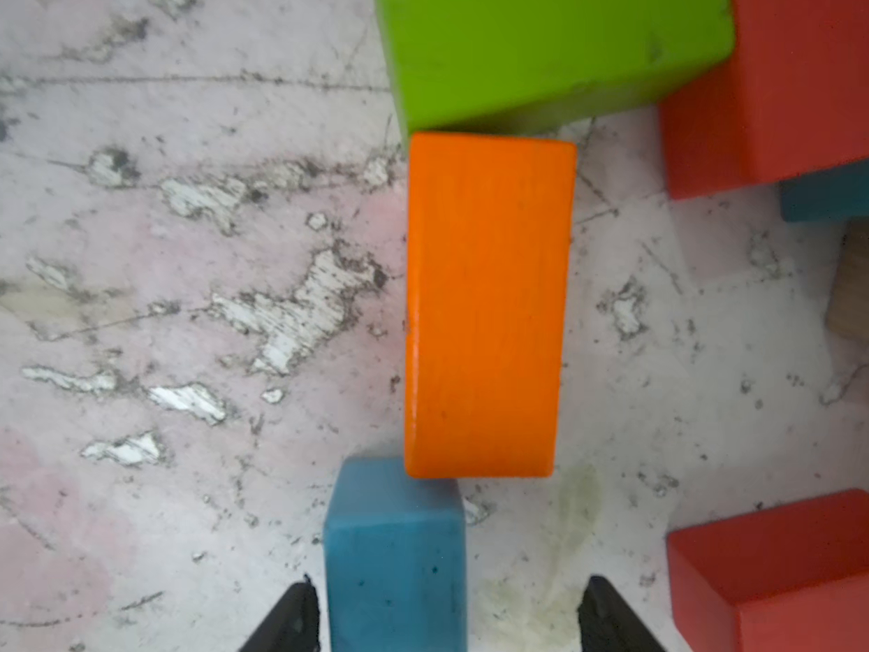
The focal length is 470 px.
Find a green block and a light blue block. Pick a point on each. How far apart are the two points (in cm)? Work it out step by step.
Green block: pixel (541, 27), depth ≈ 8.0 cm
Light blue block: pixel (396, 519), depth ≈ 9.1 cm
Gap across the image ≈ 8.6 cm
Depth gap = 9.1 - 8.0 = 1.1 cm
Straight-line distance = sqrt(gap across the image^2 + depth gap^2) = sqrt(8.6^2 + 1.1^2) = 8.7 cm
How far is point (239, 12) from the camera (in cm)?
10.2
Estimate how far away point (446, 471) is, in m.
0.091
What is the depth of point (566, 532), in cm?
12.7
